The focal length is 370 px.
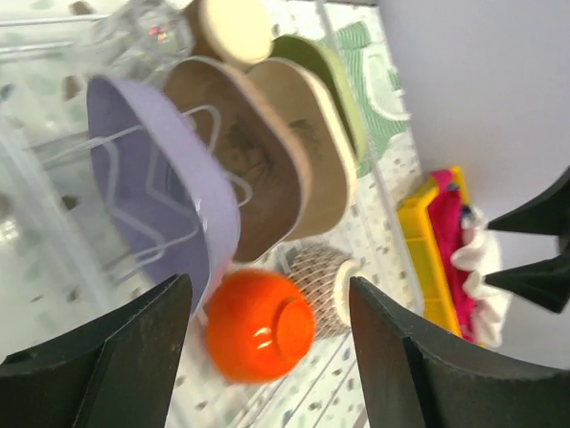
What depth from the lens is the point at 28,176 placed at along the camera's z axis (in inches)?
10.43

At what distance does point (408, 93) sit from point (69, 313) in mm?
762

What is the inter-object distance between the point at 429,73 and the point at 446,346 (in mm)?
805

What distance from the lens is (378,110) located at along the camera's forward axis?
64.7 cm

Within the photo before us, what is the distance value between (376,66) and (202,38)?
459mm

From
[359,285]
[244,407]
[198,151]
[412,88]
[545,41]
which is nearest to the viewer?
[359,285]

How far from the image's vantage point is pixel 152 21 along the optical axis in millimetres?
248

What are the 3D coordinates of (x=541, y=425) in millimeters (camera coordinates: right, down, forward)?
(30, 25, 42)

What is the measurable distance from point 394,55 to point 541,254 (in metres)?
0.523

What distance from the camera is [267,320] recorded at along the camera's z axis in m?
0.315

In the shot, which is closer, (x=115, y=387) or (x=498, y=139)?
(x=115, y=387)

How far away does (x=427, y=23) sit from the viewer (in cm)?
73.7

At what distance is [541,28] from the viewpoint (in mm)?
632

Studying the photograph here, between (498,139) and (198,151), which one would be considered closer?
(198,151)

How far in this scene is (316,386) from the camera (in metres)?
0.463

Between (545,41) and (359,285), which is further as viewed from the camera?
(545,41)

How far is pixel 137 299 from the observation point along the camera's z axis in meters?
0.111

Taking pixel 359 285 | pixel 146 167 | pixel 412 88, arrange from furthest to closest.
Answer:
pixel 412 88, pixel 146 167, pixel 359 285

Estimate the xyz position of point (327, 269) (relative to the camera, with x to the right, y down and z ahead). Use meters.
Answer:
(0.046, 0.060, 0.406)

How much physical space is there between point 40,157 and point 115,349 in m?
0.248

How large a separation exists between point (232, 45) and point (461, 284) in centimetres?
58.1

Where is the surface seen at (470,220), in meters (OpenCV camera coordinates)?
(0.362, 0.012, 0.718)

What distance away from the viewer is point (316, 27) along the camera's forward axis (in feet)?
1.835
